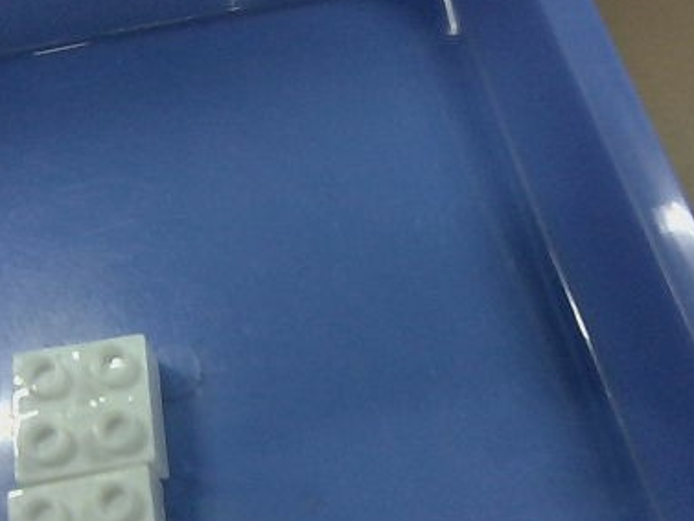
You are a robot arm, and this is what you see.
| far object pixel column 207, row 382 vs pixel column 118, row 69 | pixel column 118, row 69 |
| pixel column 510, row 207 depth (from camera) | 25 cm |
| distance camera to pixel column 678, row 339 | 20 cm |
| camera-to-pixel column 264, row 374 distance | 22 cm |
| shallower of pixel column 586, row 94 and pixel column 24, row 46 | pixel column 586, row 94 |
